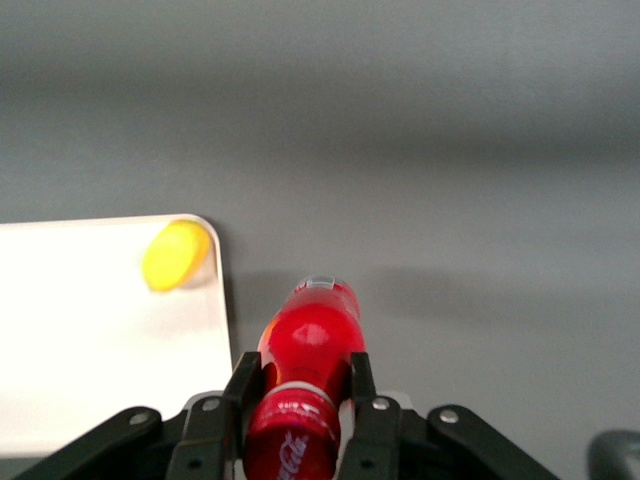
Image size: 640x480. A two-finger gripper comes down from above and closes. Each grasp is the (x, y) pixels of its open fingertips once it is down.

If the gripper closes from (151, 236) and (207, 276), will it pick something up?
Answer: Yes

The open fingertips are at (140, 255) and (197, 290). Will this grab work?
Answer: Yes

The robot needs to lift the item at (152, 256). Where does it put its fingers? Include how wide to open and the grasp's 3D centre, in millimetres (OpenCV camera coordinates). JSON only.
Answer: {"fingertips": [[153, 231], [208, 275]], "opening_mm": 72, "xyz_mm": [-147, 14, 395]}

